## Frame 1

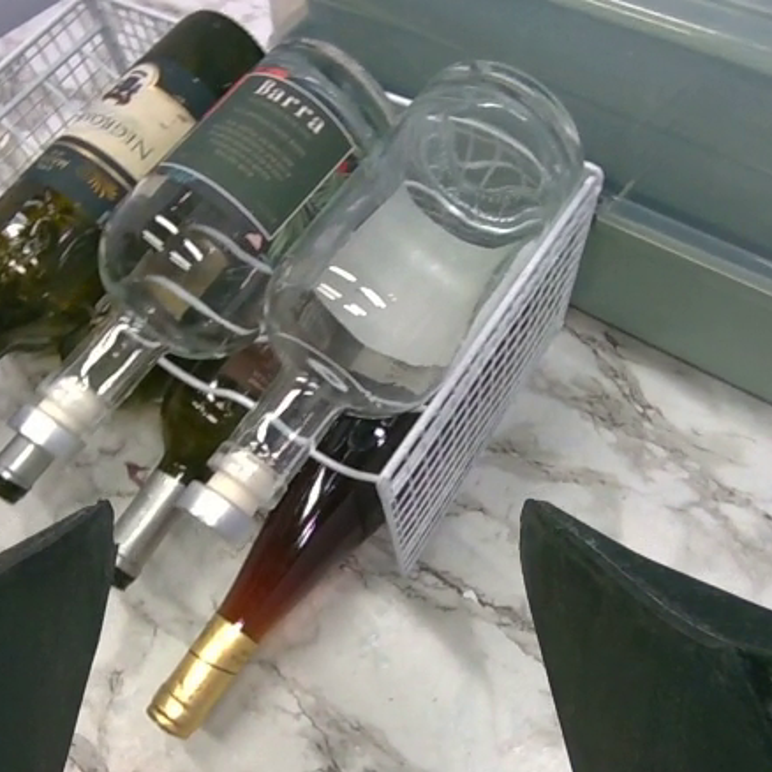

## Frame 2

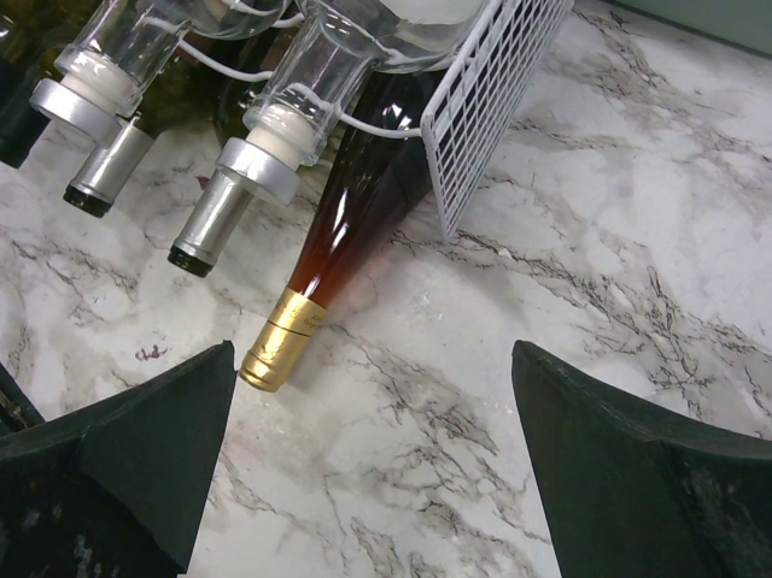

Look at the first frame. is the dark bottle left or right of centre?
Left.
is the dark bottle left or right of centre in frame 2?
Left.
